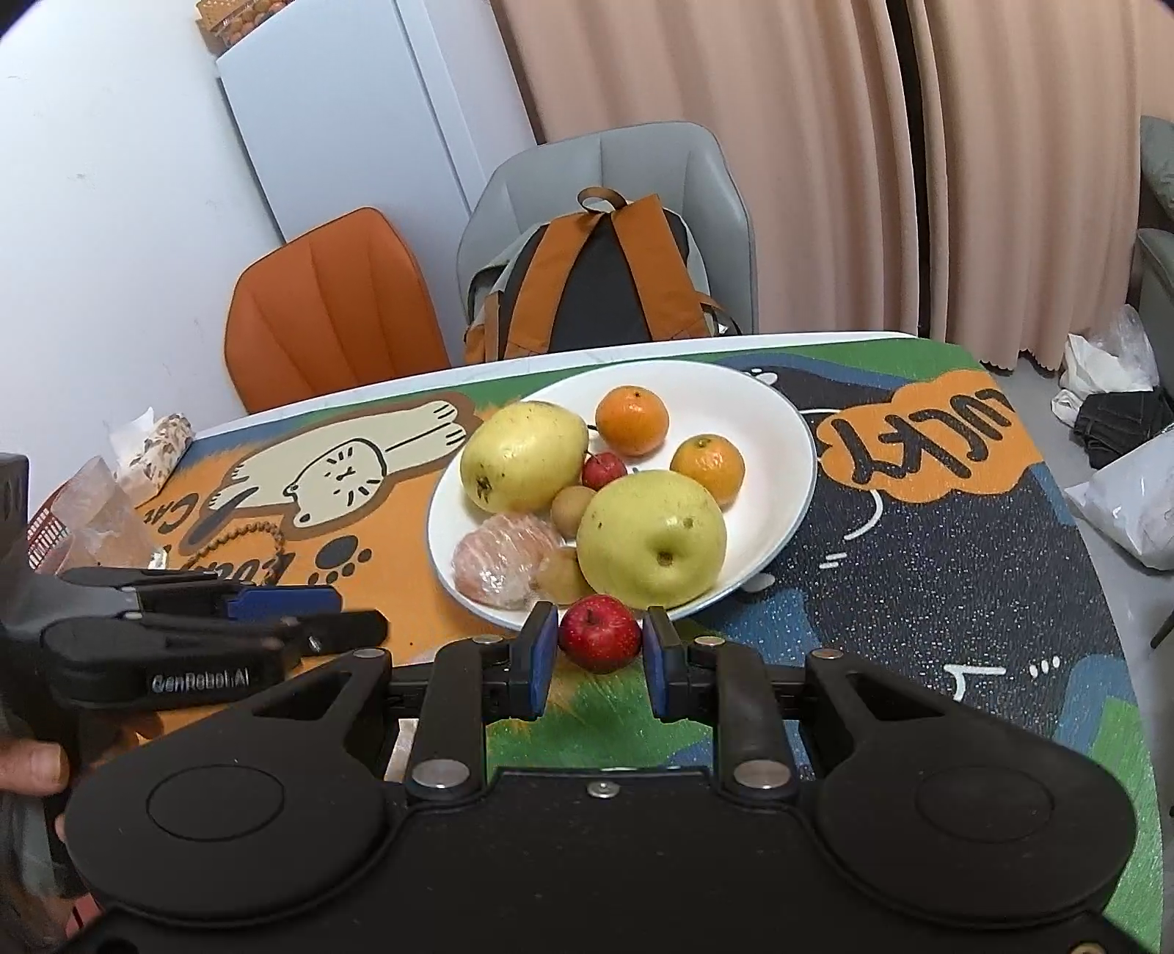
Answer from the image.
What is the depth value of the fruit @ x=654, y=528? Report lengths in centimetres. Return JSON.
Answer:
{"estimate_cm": 21}
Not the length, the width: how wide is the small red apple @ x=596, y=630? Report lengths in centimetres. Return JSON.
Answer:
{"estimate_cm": 2}
